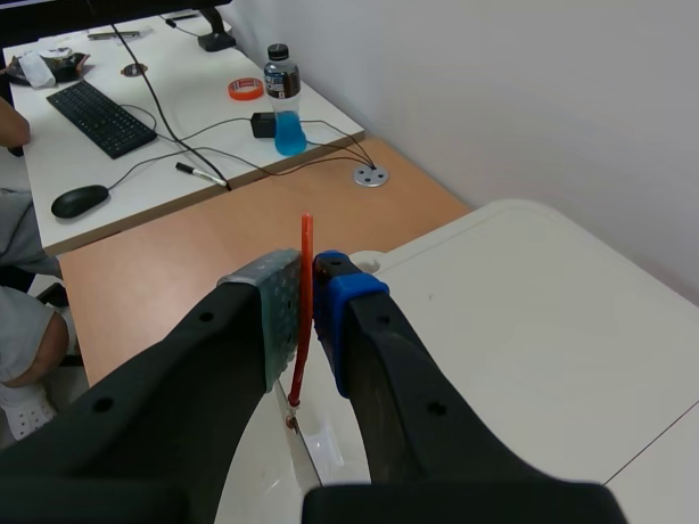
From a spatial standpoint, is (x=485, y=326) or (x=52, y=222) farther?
(x=52, y=222)

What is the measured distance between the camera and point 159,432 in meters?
0.068

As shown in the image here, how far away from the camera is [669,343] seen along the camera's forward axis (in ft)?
1.286

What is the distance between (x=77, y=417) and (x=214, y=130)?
104.9cm

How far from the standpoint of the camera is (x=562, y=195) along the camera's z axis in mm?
653

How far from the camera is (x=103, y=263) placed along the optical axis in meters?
0.766

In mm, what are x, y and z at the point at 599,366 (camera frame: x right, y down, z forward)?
(215, 90, 381)

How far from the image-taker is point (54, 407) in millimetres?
1250

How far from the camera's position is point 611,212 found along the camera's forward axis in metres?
0.595

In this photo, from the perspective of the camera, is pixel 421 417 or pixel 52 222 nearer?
pixel 421 417

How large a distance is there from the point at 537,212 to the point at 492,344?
0.636 ft

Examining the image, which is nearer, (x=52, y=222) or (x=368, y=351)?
(x=368, y=351)

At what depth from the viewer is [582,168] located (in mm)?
606

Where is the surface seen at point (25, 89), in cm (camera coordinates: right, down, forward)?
(-87.6, -46.7, 118.7)

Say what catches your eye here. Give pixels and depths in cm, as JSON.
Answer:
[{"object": "bottle", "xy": [281, 101], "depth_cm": 88.3}, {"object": "keyboard", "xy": [100, 117], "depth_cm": 104.5}]

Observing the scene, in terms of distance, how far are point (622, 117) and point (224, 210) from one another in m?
0.657

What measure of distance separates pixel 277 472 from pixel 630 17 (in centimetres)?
57.3

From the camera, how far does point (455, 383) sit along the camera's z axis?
37.6 cm
